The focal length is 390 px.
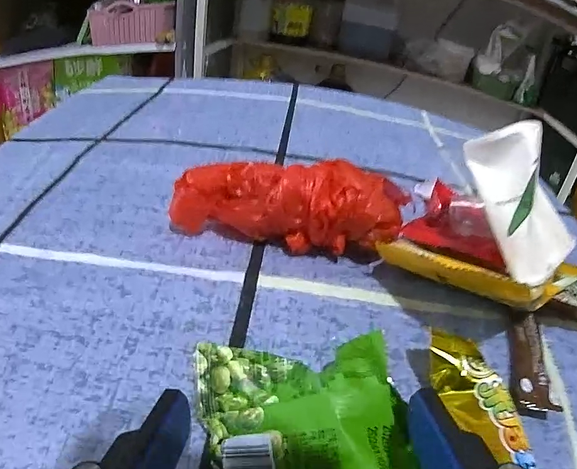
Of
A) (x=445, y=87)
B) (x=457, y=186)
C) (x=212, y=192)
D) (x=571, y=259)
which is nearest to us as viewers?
(x=212, y=192)

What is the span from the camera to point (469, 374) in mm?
137

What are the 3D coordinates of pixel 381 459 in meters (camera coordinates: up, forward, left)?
(-0.069, 0.103, -0.029)

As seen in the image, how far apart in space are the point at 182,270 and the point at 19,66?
1.151 m

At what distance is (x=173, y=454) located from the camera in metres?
0.088

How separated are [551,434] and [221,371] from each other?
0.154 meters

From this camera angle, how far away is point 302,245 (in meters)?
0.206

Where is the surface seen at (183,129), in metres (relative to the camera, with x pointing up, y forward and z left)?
(0.098, 0.339, 0.096)

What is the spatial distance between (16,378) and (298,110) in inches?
14.60

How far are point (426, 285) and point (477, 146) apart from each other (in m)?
0.082

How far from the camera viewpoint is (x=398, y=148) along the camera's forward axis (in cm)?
36.6

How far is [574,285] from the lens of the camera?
201mm

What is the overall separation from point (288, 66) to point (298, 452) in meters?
1.204

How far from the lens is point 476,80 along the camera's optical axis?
101.4 cm

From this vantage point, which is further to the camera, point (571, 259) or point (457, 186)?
point (457, 186)

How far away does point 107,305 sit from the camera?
165 millimetres

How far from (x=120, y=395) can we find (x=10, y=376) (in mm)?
55

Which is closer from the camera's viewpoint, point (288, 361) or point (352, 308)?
point (288, 361)

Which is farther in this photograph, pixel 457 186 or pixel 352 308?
pixel 457 186

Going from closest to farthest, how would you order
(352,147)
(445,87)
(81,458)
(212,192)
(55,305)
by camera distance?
(81,458), (55,305), (212,192), (352,147), (445,87)

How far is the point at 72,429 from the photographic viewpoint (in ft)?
0.374

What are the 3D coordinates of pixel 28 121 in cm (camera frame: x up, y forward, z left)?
(38.9, 98.1, 80.9)

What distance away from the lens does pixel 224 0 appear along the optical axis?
94.3 cm
